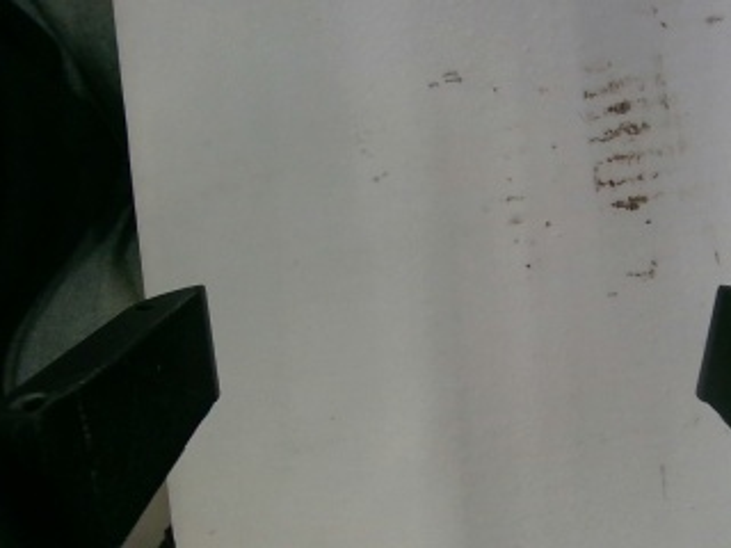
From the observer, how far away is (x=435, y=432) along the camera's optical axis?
233 millimetres

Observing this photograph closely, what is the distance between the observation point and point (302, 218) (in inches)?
9.58

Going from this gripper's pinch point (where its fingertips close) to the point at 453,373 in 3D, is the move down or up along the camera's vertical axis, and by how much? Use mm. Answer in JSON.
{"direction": "down", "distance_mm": 41}

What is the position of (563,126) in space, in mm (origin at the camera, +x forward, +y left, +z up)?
(227, -93, 70)

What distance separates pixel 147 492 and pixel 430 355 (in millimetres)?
168

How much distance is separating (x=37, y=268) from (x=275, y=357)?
7.72 inches

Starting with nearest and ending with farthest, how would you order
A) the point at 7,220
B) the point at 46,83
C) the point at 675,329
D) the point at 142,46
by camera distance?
the point at 675,329
the point at 142,46
the point at 7,220
the point at 46,83

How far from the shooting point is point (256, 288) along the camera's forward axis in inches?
9.69

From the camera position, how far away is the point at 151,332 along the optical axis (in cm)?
8.0

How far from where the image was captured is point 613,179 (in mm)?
223

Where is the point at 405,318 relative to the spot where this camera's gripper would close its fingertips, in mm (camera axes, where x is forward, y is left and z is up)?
(125, 0, -15)

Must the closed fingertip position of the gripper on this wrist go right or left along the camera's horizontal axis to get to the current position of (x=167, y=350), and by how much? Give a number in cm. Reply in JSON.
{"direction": "left", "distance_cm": 5.1}

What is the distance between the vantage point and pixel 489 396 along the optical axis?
9.06 inches

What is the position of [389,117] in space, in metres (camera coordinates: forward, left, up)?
(0.238, -0.012, 0.075)

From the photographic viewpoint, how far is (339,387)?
0.788ft

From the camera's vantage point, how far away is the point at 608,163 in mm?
223

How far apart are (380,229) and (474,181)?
0.164 ft

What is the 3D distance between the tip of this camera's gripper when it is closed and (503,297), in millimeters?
127

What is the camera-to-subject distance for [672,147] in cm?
21.9

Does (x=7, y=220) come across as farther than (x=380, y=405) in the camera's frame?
Yes

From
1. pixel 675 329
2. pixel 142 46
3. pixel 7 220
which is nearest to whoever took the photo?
pixel 675 329

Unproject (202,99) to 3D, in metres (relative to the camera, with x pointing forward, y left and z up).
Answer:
(0.251, 0.079, 0.086)

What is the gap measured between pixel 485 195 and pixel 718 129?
0.11 m

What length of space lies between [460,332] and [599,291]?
0.07 metres

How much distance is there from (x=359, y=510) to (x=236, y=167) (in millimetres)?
176

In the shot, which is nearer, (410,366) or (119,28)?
(410,366)
